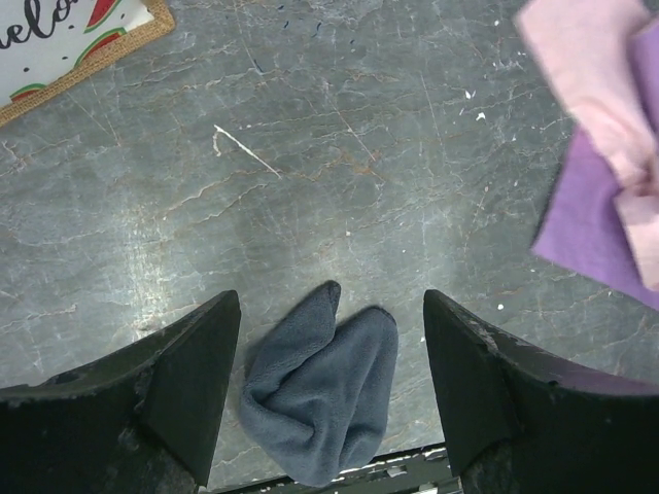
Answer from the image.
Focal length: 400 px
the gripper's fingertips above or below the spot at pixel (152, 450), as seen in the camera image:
above
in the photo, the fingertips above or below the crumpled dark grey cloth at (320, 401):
above
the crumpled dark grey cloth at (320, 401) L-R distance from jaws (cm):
1.0 left
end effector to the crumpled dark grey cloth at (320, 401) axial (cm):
3.7
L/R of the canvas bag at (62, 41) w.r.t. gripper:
left
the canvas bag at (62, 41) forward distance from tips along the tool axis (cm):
17.9
